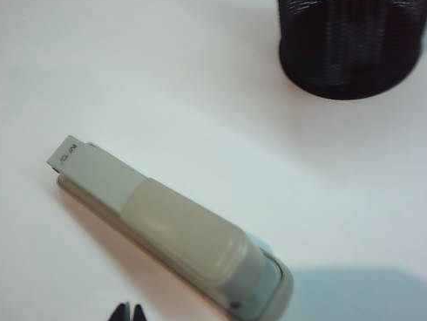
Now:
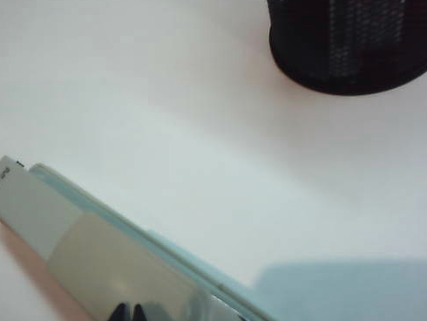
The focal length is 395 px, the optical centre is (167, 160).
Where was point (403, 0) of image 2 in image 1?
[382, 30]
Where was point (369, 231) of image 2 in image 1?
[349, 199]
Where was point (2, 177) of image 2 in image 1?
[70, 151]
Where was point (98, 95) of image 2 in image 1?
[136, 89]
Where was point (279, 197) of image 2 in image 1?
[284, 173]
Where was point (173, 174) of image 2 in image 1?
[201, 154]
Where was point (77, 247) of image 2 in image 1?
[143, 201]
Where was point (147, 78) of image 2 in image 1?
[178, 76]
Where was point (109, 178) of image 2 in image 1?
[148, 156]
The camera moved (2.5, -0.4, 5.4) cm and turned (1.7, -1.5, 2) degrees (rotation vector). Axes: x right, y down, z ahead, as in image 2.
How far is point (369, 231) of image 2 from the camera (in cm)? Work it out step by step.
Match in image 1: (349, 199)
Lens distortion: small
Corrected for the turn = (349, 199) rotated by (-1.7, 1.5, -2) degrees = (364, 205)
Shift in y = 205 - 231 = -26 px
Pixels from centre = 205 - 160 = 45 px
Depth = (focal length * move down - pixels from centre * move ahead) / shift = (395 * (-0.4) - 45 * 5.4) / (-26) = (-158 - 243) / (-26) = -401 / (-26) = 15.4 cm
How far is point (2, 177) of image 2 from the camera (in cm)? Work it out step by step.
Match in image 1: (70, 151)
Lens distortion: small
Corrected for the turn = (70, 151) rotated by (-1.7, 1.5, -2) degrees = (81, 166)
Shift in x = 81 - 2 = 79 px
Pixels from centre = 81 - 167 = -86 px
Depth = (focal length * move right - pixels from centre * move ahead) / shift = (395 * 2.5 - (-86) * 5.4) / 79 = (987.5 - (-464.4)) / 79 = 1451.9 / 79 = 18.4 cm
